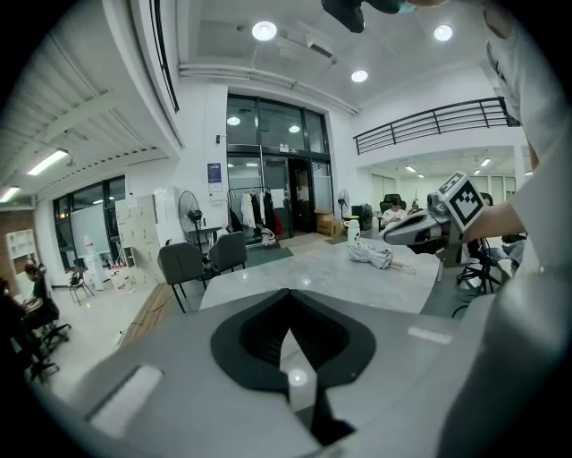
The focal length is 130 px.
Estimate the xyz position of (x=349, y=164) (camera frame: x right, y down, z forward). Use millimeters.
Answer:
(2273, -2267, 4549)

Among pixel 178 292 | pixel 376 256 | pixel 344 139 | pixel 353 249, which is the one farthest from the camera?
pixel 344 139

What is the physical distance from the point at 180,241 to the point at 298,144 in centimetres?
421.2

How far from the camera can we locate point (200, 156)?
247.8 cm

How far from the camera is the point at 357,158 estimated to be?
4676mm

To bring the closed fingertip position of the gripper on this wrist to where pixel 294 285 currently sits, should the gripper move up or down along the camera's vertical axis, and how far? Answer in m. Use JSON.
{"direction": "down", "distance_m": 0.198}

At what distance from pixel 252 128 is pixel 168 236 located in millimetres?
3378

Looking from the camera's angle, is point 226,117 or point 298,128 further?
point 298,128

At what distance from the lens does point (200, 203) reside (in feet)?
8.509

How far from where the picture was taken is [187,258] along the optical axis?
1.081m

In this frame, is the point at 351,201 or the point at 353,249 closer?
the point at 353,249

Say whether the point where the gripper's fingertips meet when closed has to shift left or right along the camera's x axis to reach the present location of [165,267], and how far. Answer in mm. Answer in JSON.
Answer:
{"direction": "left", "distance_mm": 1123}

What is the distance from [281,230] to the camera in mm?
3356

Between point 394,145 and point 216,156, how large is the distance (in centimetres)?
511.9

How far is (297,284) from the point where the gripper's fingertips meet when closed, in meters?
0.464

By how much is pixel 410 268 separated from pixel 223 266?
4.991ft

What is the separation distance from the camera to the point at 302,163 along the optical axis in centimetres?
419.3

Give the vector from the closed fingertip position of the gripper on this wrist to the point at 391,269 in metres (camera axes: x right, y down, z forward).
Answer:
(0.469, 0.157, 0.409)

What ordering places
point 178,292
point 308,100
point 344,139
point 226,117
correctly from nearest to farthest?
point 178,292 → point 226,117 → point 308,100 → point 344,139

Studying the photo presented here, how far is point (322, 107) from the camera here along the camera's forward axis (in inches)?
149.60

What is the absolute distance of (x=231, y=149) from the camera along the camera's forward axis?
9.658 feet

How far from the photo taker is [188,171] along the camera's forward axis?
239.2cm

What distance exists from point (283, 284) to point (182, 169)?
10.528 ft

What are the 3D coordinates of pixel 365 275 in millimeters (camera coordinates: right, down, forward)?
(339, 223, 526)

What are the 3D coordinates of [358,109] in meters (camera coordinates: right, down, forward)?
(2.808, -4.587, 4.006)

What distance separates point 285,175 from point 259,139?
125.1 cm

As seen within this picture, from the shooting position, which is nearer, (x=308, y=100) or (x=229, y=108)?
(x=229, y=108)
